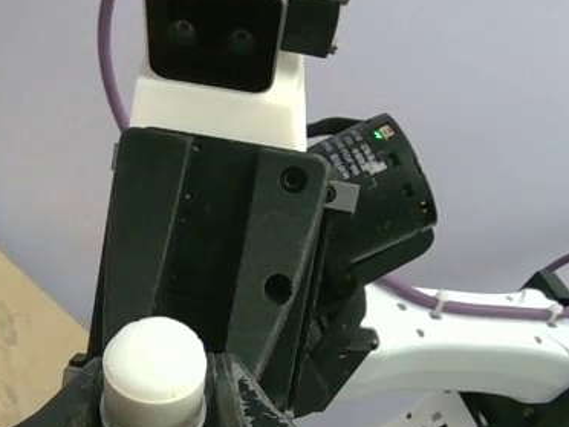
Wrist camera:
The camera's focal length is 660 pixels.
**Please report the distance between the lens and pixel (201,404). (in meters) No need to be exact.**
0.11 m.

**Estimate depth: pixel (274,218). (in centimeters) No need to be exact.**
19 cm.

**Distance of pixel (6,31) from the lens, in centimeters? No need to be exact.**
67 cm.

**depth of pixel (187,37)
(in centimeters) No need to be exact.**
21 cm.

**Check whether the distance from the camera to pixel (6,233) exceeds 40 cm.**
Yes.

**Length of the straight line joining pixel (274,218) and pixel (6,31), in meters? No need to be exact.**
0.59 m.

